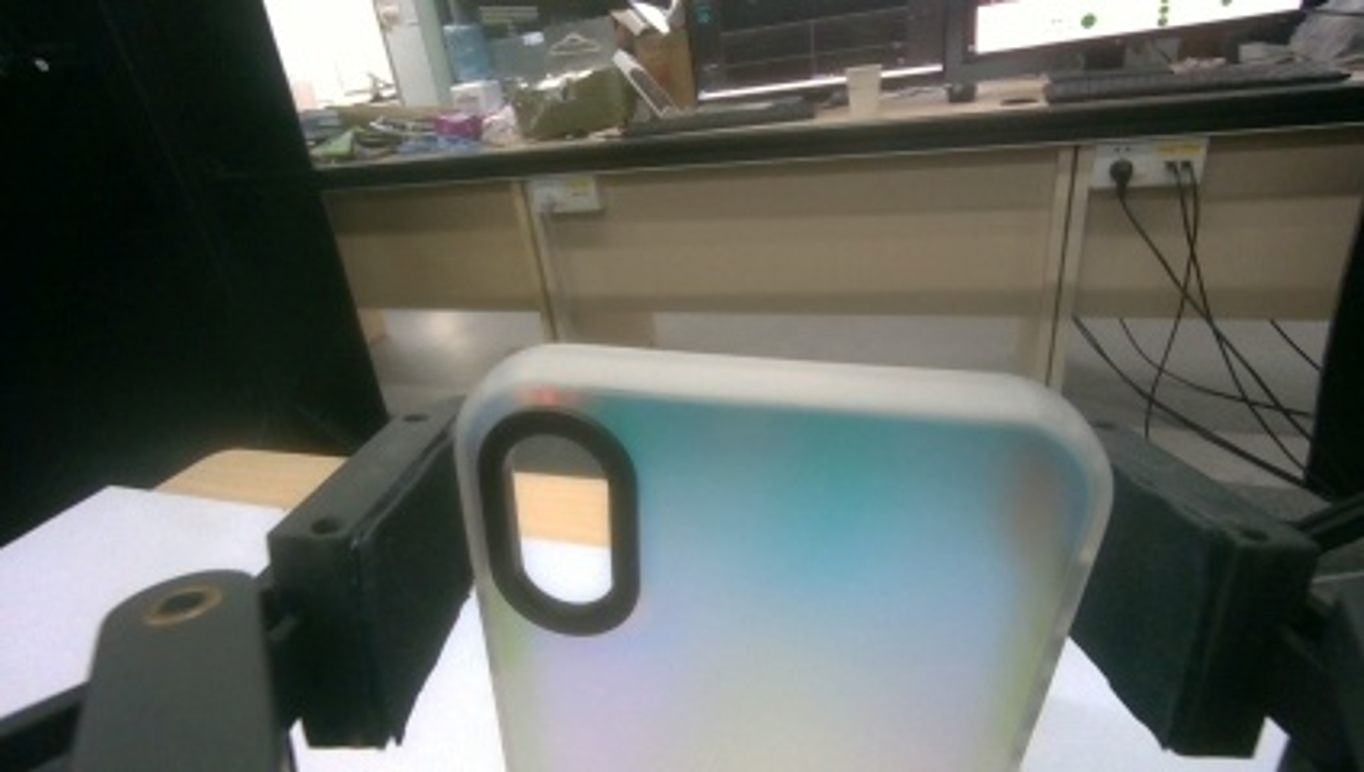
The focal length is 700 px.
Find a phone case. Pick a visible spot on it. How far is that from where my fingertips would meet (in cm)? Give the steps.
Where the fingertips would meet: pixel (737, 427), depth ≈ 11.2 cm
Phone case: pixel (786, 561), depth ≈ 7.5 cm
Ahead = object depth - fingertip depth = 7.5 - 11.2 = -3.7 cm
Right of the fingertips ≈ 0.2 cm
Down from the fingertips ≈ 1.2 cm
Straight-line distance = √(ahead² + right² + down²) = √((-3.7)² + 0.2² + 1.2²) = 3.9 cm
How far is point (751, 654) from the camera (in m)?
0.08
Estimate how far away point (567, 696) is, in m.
0.09
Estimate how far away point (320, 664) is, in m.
0.07
